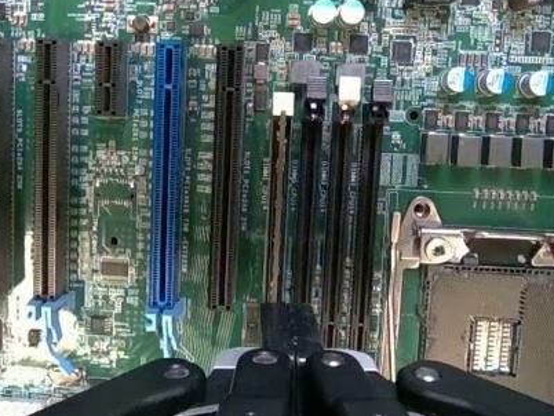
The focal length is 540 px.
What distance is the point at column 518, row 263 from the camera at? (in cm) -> 19.5 cm.
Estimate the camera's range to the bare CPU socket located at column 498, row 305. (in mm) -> Somewhere near 196 mm.
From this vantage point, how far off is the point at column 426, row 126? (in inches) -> I'd estimate 7.3 in.
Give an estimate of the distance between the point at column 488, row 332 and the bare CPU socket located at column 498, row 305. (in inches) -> Best guess: 0.4 in.
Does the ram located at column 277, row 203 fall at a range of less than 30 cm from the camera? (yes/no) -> yes
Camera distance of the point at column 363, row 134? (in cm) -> Looks like 18.4 cm.
